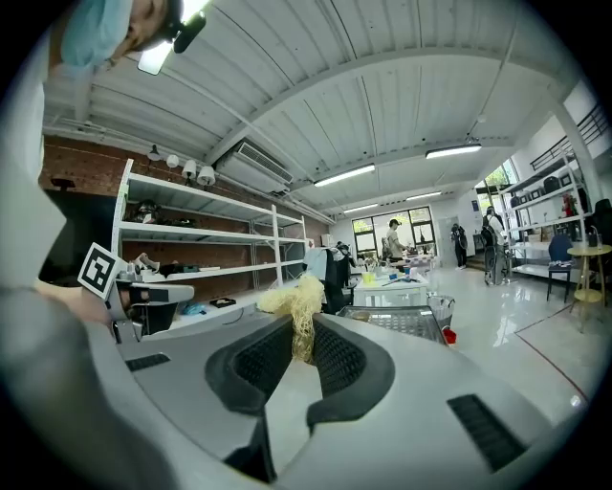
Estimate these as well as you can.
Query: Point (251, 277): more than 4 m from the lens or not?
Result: No.
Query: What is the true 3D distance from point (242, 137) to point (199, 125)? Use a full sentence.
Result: The distance of point (242, 137) from point (199, 125) is about 0.67 m.
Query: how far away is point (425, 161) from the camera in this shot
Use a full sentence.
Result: The estimated depth of point (425, 161) from the camera is 2.45 m.
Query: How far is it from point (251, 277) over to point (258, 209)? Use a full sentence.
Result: A straight line from point (251, 277) to point (258, 209) would be 1.25 m long.
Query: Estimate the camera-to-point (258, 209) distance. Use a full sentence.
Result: The z-distance from the camera to point (258, 209) is 2.09 m.
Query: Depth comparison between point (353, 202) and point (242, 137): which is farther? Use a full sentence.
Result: Ranking point (353, 202) and point (242, 137) by depth, the farther comes out as point (353, 202).
